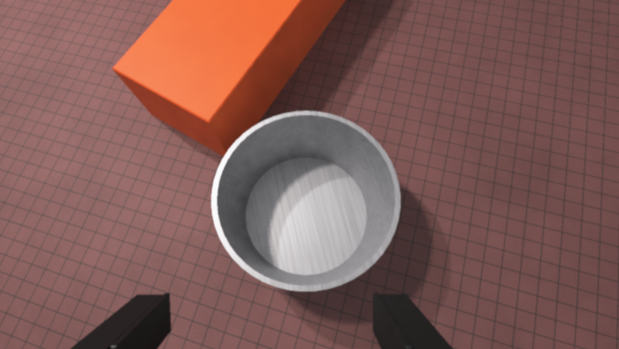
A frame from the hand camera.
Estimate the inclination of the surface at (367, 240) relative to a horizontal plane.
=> 76 degrees
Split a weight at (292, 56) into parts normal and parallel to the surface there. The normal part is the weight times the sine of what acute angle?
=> 0 degrees
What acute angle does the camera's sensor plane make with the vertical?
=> 69 degrees
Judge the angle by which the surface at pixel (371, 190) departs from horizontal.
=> 77 degrees
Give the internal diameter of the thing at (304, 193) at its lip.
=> 96 millimetres
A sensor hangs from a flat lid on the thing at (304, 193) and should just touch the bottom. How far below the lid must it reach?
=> 42 millimetres
